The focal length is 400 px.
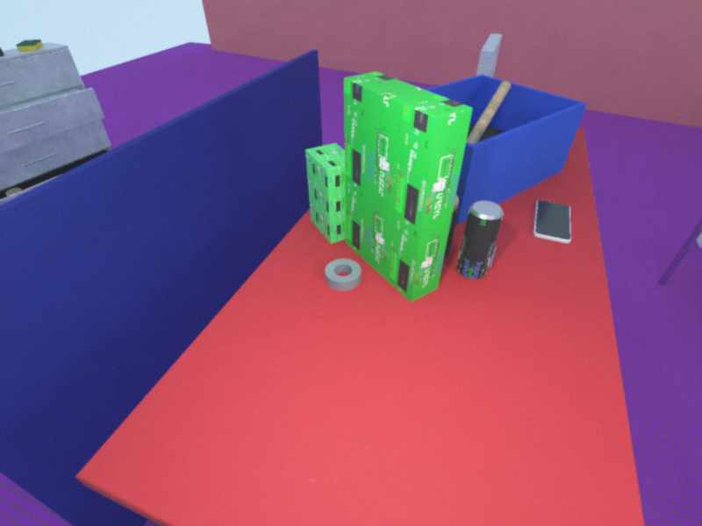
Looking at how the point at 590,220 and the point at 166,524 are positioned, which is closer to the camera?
the point at 166,524

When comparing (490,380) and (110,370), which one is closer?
(490,380)

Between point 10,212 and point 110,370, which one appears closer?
point 10,212

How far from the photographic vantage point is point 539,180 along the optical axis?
96.2 centimetres

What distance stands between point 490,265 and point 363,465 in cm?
42.9

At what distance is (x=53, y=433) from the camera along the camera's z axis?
770 millimetres

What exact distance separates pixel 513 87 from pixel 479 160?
1.337 ft

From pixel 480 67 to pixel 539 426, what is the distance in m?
1.96

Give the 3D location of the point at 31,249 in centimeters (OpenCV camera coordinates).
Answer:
(-52.7, -2.2, 65.1)

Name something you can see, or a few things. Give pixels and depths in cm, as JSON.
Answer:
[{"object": "can", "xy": [479, 238], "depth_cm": 64.2}, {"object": "box", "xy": [401, 177], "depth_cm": 55.7}, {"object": "phone", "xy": [552, 222], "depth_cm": 82.4}]

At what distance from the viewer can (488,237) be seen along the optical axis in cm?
63.8

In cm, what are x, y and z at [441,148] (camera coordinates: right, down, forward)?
(11.4, -14.3, 49.4)

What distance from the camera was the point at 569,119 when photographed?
35.27 inches

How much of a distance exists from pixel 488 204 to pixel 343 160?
260 millimetres

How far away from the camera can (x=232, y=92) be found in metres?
1.04

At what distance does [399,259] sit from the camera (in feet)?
2.10

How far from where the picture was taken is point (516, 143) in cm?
80.6

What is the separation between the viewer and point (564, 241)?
2.557 ft
